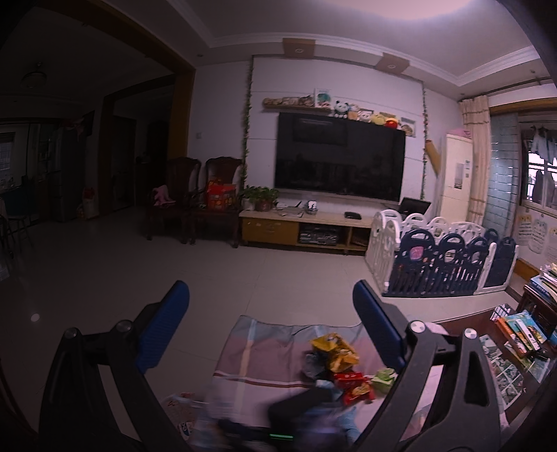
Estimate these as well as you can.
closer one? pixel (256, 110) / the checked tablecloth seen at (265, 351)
the checked tablecloth seen at (265, 351)
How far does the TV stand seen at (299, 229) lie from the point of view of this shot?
2.33 m
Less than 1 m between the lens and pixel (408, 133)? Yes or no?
no
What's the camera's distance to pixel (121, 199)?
4.07 m
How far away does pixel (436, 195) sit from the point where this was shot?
2.28 m
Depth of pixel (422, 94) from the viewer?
2.03 m
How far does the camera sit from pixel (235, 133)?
2.60 m
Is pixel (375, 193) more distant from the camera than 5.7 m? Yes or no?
no
